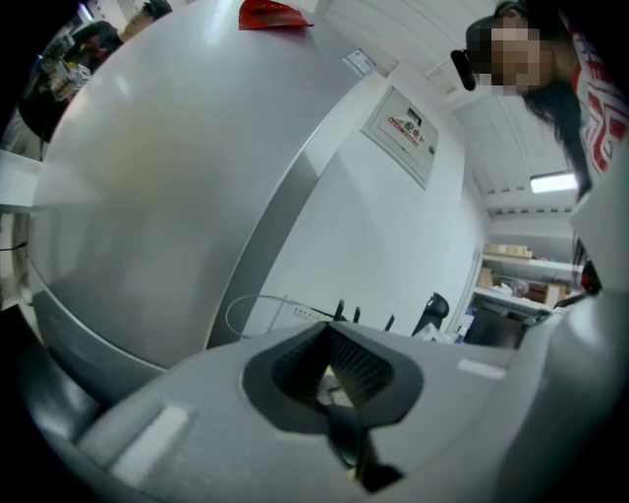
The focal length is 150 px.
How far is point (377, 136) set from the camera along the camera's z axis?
543 mm

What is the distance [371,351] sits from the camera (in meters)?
0.061

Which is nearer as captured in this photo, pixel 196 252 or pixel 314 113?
pixel 196 252

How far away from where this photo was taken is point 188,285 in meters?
0.160

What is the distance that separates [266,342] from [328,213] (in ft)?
1.614

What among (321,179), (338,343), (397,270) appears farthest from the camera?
(397,270)

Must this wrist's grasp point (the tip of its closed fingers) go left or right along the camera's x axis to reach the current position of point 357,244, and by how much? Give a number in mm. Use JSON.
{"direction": "right", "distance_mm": 141}

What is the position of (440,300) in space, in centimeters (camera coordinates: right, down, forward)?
(87.2, 36.8, 85.5)

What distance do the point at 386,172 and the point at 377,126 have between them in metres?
0.234

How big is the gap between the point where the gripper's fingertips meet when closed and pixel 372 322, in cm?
62.9

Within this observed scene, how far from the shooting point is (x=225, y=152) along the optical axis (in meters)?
0.156

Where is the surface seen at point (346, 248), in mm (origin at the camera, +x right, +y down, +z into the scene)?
(104, -3, 553)

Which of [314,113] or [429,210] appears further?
[429,210]

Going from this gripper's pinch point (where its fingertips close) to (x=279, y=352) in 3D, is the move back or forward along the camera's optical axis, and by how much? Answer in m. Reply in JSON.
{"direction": "back", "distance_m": 0.046}

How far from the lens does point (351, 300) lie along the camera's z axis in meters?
0.577

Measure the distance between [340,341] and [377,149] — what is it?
2.377ft

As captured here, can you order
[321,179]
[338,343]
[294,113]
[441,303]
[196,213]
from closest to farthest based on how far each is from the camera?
[338,343]
[196,213]
[294,113]
[321,179]
[441,303]

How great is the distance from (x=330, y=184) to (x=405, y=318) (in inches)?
29.43

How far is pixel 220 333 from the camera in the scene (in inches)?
22.26

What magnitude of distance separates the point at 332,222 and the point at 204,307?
0.455 m

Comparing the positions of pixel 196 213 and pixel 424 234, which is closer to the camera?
pixel 196 213

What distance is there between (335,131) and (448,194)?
75.8 centimetres

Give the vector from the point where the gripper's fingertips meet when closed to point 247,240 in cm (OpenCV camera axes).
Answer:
(-10.5, -6.5, 8.0)

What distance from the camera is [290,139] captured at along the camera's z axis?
0.188m

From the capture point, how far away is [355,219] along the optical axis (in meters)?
0.553

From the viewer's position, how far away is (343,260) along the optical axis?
1.819ft

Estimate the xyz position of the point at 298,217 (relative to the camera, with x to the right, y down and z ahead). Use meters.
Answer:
(-0.071, -0.109, 0.503)
